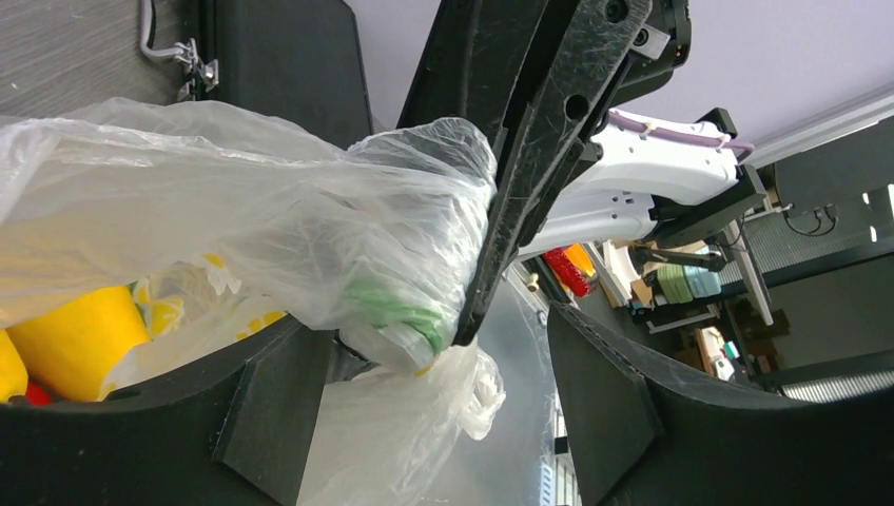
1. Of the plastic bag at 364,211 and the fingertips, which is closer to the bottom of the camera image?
the fingertips
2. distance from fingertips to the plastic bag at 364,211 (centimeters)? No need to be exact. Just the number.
5
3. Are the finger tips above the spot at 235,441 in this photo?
yes
